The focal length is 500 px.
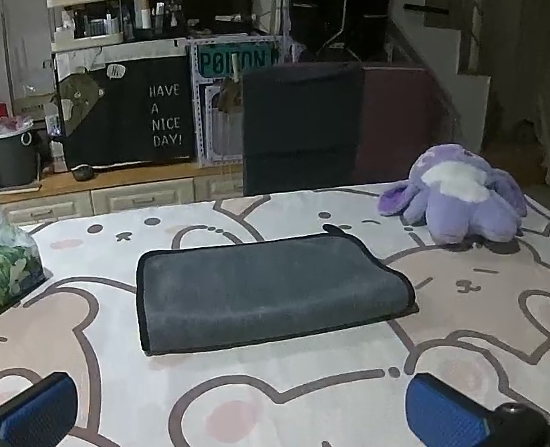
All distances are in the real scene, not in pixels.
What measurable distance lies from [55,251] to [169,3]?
177.0 centimetres

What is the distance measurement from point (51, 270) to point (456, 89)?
2.42 meters

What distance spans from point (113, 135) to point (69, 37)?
51.9cm

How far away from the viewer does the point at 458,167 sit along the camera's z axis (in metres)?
0.76

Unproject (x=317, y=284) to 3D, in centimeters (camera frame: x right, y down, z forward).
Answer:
(5.1, 7.2, 58.7)

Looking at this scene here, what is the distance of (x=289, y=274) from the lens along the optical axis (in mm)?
608

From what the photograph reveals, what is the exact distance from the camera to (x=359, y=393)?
449 mm

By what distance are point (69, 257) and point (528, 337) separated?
608mm

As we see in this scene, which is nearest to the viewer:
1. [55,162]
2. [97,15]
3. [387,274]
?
[387,274]

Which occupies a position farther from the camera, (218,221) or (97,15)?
(97,15)

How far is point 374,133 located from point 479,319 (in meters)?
1.74

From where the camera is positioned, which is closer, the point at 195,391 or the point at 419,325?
the point at 195,391

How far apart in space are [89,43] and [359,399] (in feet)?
6.82

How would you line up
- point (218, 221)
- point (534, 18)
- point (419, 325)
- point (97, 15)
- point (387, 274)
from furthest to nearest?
point (534, 18), point (97, 15), point (218, 221), point (387, 274), point (419, 325)

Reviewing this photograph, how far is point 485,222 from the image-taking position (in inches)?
26.38

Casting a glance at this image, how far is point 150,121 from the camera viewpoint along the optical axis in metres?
2.27

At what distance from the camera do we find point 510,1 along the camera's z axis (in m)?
2.75

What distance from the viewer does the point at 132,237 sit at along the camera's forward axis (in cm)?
71.1

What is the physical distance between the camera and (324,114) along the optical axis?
1.48 m

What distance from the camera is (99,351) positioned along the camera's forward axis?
0.49 metres

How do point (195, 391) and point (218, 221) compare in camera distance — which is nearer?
point (195, 391)

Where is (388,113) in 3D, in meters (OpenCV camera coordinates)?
(0.513, -0.496, 2.179)

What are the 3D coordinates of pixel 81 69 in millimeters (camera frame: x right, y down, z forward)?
(-864, -714, 2080)
